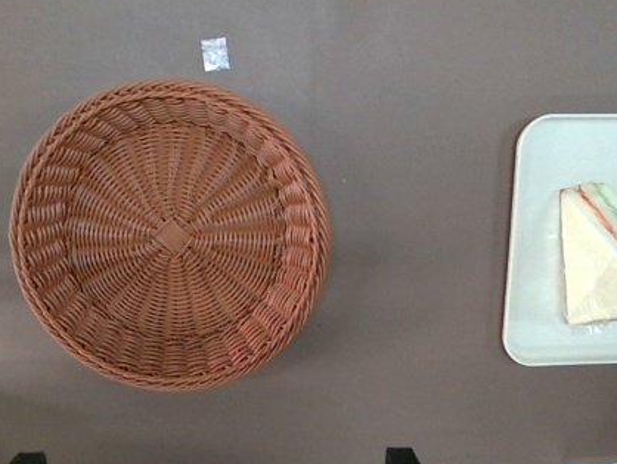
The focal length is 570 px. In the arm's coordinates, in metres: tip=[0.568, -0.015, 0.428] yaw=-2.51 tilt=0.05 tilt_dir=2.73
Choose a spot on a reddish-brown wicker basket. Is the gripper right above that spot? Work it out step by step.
Reddish-brown wicker basket: pixel (170, 228)
Spot straight below the gripper: (230, 214)
Gap right in the image ~ -0.059 m
Gap up in the image ~ -0.014 m
Image right, in the arm's axes = (cos(yaw), sin(yaw)) = (cos(-2.51), sin(-2.51)) = (-0.807, -0.590)
Image up, in the arm's axes = (-sin(yaw), cos(yaw)) = (0.590, -0.807)
Move = gap right * image right + gap up * image up = -0.059 * (-0.807, -0.590) + (-0.014) * (0.590, -0.807) = (0.039, 0.046) m
Target = tip + move = (0.568, -0.015) + (0.039, 0.046) = (0.607, 0.031) m
Length of the move = sqrt(0.039**2 + 0.046**2) = 0.060 m
Lined up (within 0.02 m)? 0.060 >= 0.02, so no
